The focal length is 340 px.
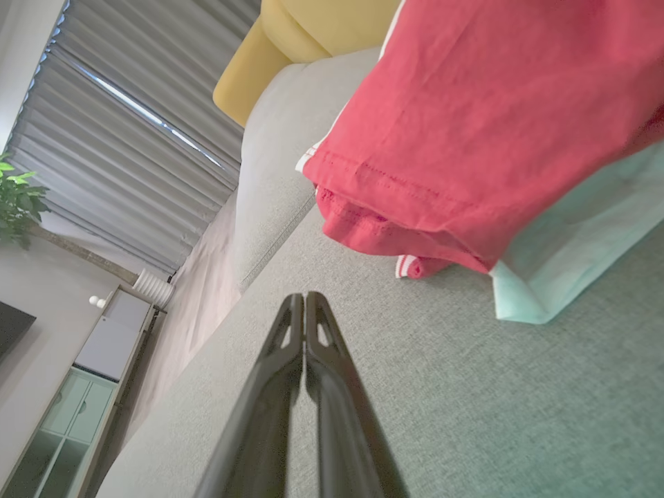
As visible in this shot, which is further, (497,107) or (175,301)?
(175,301)

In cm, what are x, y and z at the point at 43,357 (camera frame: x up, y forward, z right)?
(-78.0, 218.9, -208.4)

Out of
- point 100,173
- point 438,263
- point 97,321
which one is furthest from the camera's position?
point 100,173

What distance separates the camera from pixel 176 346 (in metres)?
2.107

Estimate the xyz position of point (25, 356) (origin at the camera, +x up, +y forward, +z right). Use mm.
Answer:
(-749, 2112, -2156)

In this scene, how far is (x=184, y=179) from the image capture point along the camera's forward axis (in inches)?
139.56

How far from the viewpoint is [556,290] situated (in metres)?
0.136

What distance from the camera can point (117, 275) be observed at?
3135mm

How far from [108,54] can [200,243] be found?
1896 mm

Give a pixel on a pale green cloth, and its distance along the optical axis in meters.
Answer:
(583, 242), 0.139 meters

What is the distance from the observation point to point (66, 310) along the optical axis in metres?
2.603

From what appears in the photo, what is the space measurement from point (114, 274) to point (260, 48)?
241.6cm

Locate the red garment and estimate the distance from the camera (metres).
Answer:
(479, 125), 0.137 metres

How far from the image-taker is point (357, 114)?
18.5 centimetres

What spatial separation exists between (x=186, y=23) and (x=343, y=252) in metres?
3.609

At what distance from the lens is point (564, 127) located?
0.399 feet

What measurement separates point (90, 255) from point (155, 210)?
2.777ft

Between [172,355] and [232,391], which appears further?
[172,355]

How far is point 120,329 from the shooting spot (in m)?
2.450
